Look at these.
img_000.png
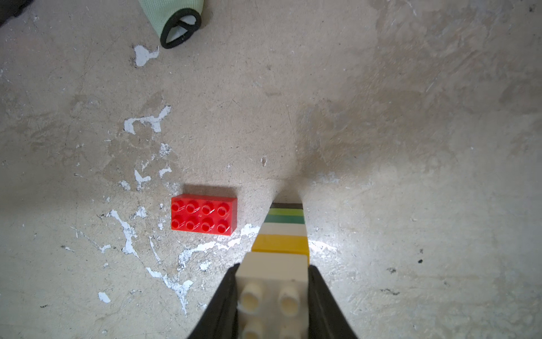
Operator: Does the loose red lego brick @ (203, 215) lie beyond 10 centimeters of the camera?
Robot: yep
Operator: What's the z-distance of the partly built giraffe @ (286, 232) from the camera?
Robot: roughly 13.6 centimeters
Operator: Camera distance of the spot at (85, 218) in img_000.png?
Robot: roughly 23.1 centimeters
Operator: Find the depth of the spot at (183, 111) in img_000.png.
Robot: roughly 20.5 centimeters
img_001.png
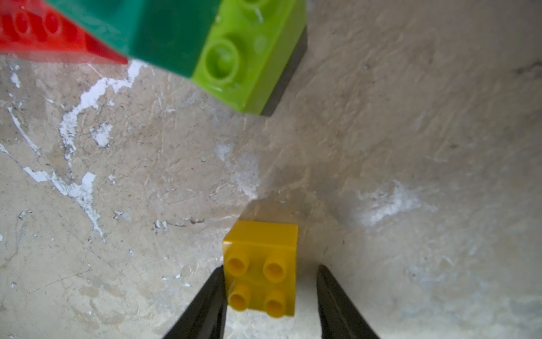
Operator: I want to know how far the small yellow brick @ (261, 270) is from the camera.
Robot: roughly 8.2 centimeters
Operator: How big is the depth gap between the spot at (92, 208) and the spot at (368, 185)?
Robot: roughly 3.7 centimeters
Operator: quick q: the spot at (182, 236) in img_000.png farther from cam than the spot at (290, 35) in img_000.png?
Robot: yep
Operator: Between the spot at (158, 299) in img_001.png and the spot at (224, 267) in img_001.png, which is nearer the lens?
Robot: the spot at (224, 267) in img_001.png
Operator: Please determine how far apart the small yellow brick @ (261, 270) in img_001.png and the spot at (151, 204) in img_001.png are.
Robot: roughly 7.4 centimeters
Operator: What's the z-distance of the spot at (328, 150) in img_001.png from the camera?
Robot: roughly 8.5 centimeters
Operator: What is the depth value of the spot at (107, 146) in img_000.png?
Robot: roughly 22.0 centimeters
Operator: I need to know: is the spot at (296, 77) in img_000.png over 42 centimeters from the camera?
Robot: nope
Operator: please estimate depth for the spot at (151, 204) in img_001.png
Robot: roughly 11.1 centimeters
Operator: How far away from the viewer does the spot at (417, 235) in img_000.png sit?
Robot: roughly 18.4 centimeters
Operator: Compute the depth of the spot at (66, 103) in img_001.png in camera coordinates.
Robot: roughly 10.9 centimeters
